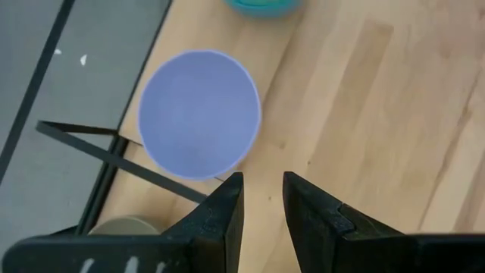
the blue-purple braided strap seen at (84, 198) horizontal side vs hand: No blue-purple braided strap in this image.
